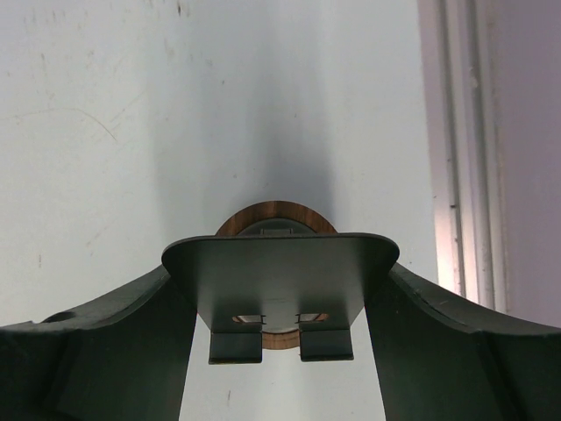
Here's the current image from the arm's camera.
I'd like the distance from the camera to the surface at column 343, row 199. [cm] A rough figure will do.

26

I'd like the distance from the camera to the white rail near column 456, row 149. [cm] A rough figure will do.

27

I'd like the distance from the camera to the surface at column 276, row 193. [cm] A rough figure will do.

26

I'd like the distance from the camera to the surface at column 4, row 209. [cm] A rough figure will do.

26

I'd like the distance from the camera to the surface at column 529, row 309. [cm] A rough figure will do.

26

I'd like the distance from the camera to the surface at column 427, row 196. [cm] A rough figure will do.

26

